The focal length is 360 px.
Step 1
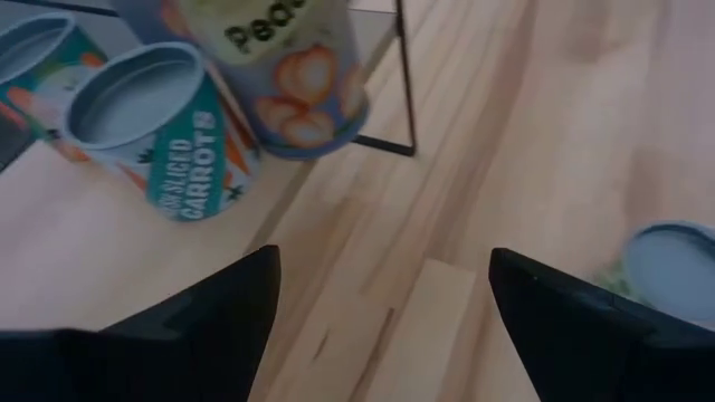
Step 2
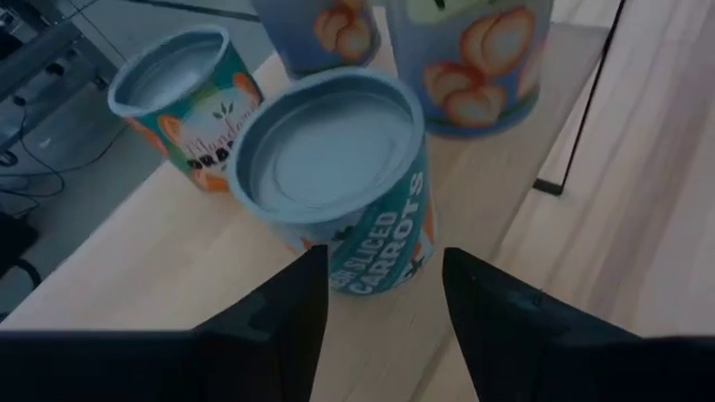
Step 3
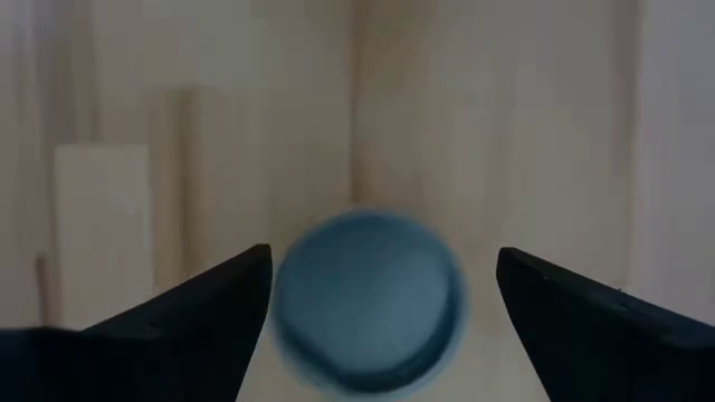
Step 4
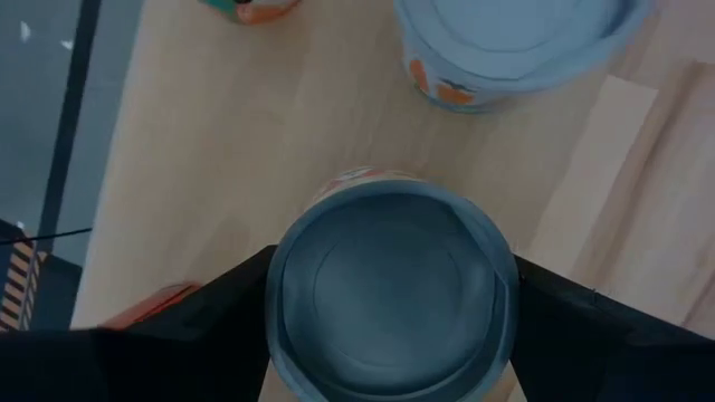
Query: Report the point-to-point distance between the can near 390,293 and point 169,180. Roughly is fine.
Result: 12 centimeters
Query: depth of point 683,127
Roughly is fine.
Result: 26 centimeters
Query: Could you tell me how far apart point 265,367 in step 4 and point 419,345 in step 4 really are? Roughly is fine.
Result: 4 centimeters
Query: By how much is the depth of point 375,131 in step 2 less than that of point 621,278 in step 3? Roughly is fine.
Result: 7 centimeters
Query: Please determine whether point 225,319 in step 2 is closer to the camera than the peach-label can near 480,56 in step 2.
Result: Yes
